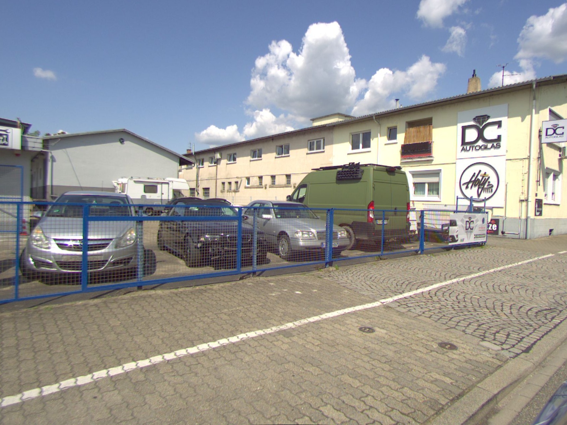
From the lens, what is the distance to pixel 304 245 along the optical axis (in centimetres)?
727

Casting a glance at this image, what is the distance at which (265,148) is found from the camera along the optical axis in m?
33.4

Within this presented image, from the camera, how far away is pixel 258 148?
3432 centimetres

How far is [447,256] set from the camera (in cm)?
985

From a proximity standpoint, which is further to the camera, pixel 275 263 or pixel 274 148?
pixel 274 148

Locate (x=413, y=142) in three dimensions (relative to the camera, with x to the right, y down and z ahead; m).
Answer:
(7.86, -4.07, 20.98)

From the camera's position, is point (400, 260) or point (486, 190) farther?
point (486, 190)

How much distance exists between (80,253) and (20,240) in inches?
45.6

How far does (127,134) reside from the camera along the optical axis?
3209 cm

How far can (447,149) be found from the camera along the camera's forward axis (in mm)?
19697

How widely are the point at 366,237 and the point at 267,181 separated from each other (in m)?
23.4

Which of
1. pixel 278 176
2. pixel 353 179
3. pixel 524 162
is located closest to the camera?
pixel 353 179

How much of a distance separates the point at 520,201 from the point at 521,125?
11.7 feet

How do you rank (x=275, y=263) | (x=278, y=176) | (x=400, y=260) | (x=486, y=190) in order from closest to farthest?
(x=275, y=263) < (x=400, y=260) < (x=486, y=190) < (x=278, y=176)

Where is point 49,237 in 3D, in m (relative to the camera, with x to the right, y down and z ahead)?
(-3.53, 0.36, 5.41)

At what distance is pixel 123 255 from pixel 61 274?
0.88m

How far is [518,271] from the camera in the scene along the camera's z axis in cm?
782

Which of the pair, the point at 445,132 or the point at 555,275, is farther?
the point at 445,132

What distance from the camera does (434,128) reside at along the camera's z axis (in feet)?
66.3

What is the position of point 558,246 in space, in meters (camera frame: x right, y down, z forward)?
(10.81, 1.29, 13.57)

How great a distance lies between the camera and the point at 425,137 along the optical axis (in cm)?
2048

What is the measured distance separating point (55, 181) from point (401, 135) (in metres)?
26.8

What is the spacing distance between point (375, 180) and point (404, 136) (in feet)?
43.0
